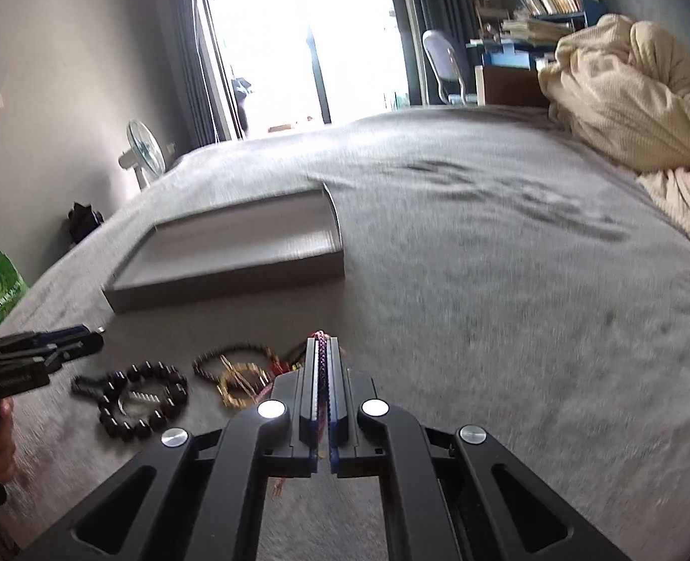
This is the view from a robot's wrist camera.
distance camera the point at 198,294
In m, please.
0.307 m.

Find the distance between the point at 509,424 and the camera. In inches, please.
6.6 in.

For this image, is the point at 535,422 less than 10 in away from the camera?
Yes.

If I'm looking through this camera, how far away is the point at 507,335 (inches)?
9.0 in.

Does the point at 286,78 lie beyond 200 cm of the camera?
Yes.

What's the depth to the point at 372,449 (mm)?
68 mm.

